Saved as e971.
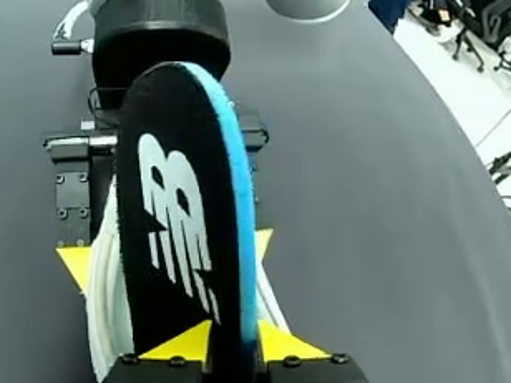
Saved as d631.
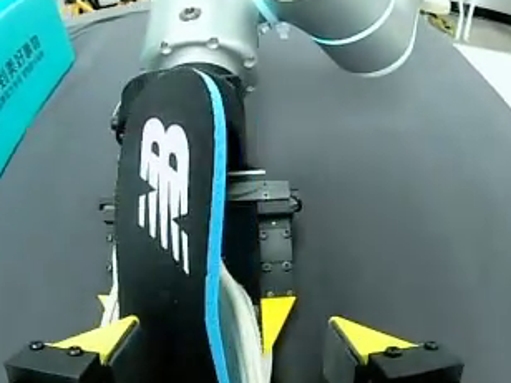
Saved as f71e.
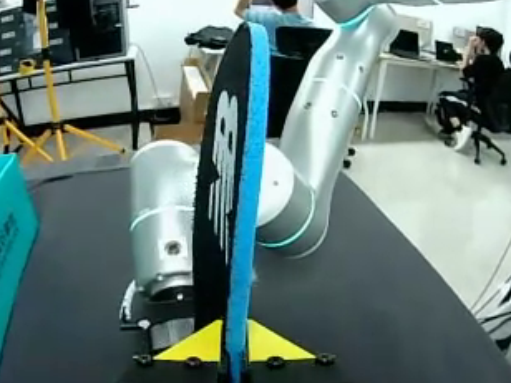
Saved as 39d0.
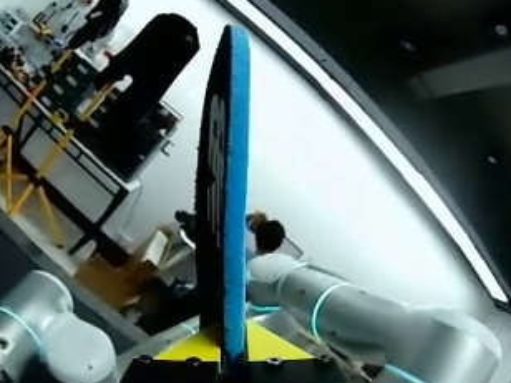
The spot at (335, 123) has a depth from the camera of 336 cm.
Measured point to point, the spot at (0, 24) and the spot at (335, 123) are 348 cm apart.
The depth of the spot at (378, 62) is 298 cm.
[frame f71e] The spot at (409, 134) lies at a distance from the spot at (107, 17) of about 286 cm.
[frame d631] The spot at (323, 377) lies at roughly 20 cm from the camera.
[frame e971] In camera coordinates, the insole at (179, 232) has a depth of 11 cm.
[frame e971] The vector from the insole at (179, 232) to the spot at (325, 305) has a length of 16 cm.
